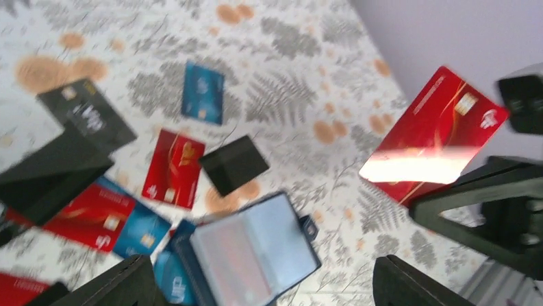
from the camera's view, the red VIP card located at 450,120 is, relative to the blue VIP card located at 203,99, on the right.
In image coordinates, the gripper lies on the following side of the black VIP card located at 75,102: right.
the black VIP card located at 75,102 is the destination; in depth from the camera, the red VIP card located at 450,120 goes farther
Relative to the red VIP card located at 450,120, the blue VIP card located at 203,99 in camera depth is farther.
